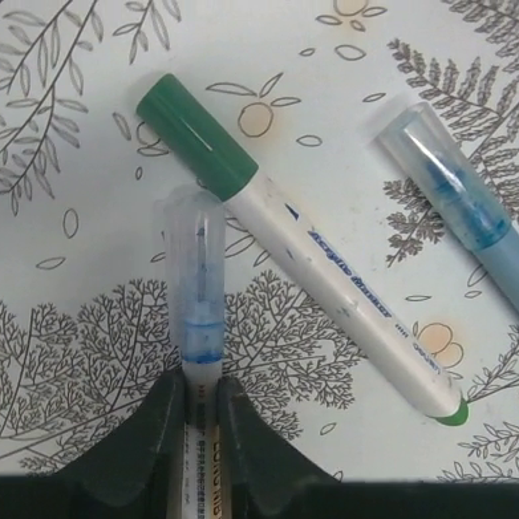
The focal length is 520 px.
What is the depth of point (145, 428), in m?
0.10
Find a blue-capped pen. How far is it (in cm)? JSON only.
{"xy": [416, 138], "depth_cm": 12.3}
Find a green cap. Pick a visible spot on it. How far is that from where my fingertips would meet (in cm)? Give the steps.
Where the fingertips would meet: at (201, 386), depth ≈ 14.9 cm
Green cap: at (187, 129), depth ≈ 12.0 cm
Forward = object depth - fingertip depth = 12.0 - 14.9 = -2.9 cm
Right of the fingertips ≈ -0.3 cm
Down from the fingertips ≈ -6.3 cm
Distance = sqrt(forward^2 + right^2 + down^2) = sqrt((-2.9)^2 + (-0.3)^2 + (-6.3)^2) = 6.9 cm
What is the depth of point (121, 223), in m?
0.14
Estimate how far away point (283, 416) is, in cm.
15.7
